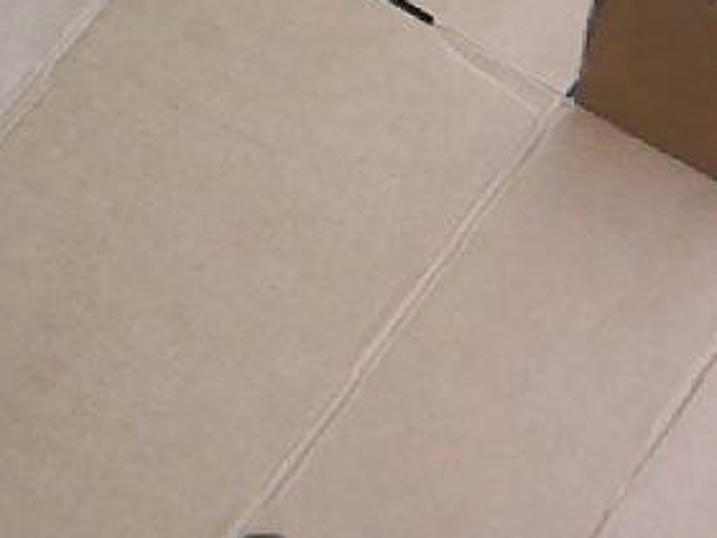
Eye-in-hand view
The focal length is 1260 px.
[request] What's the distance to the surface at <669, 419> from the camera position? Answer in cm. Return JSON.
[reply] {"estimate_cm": 40.8}
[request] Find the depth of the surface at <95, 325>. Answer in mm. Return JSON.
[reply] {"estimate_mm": 461}
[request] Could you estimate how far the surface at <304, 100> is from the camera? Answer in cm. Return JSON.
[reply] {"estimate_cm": 47.7}
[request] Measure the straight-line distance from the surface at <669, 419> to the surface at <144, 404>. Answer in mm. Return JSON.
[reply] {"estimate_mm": 180}
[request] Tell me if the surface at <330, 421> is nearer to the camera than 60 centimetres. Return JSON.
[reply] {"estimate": true}
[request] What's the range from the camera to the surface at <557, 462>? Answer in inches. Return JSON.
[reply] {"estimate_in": 16.2}
